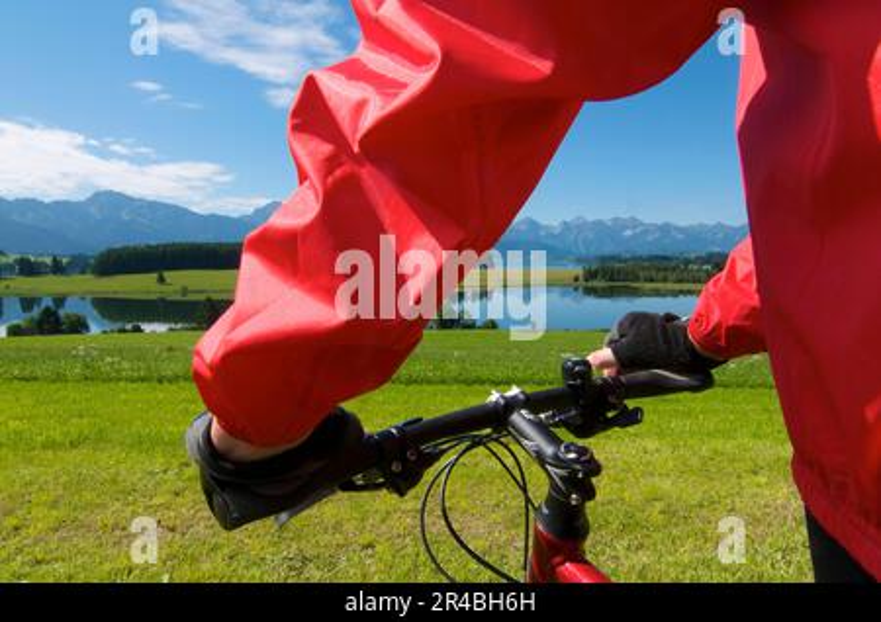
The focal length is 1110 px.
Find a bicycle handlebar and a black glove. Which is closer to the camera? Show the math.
Bicycle handlebar: pixel (502, 411), depth ≈ 122.7 cm
Black glove: pixel (656, 345), depth ≈ 138.7 cm
Depths: 122.7 < 138.7
Closer to the camera: bicycle handlebar
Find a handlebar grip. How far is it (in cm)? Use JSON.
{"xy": [656, 384], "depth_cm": 134.1}
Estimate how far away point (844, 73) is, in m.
0.85
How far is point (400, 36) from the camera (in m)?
0.81
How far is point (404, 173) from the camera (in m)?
0.80
